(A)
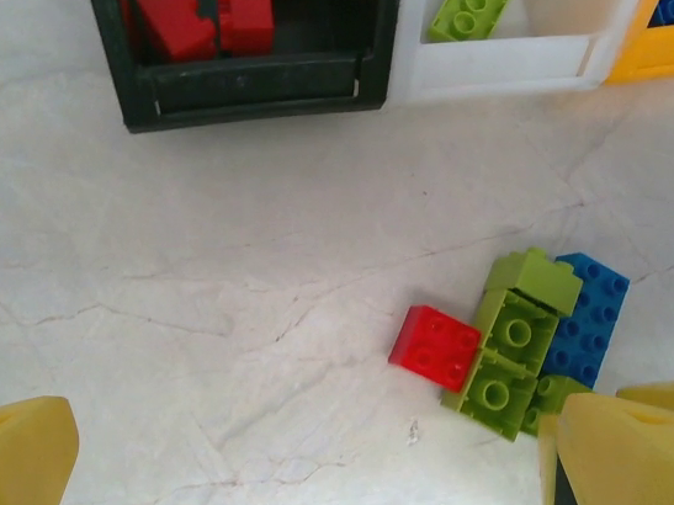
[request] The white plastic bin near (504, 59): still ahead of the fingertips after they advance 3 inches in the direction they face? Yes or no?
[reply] yes
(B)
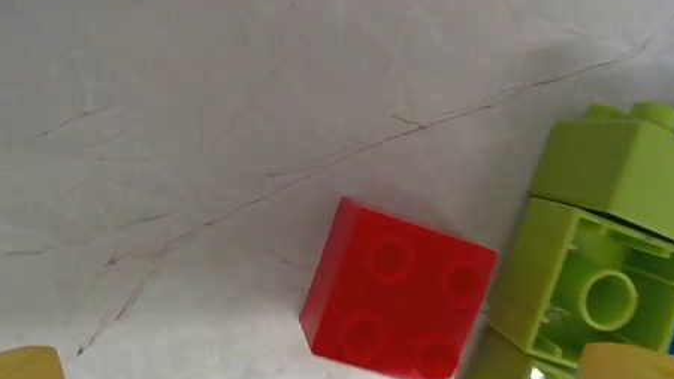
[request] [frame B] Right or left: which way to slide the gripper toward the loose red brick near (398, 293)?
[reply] right
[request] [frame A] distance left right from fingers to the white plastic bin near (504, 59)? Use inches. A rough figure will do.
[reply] 4 inches right
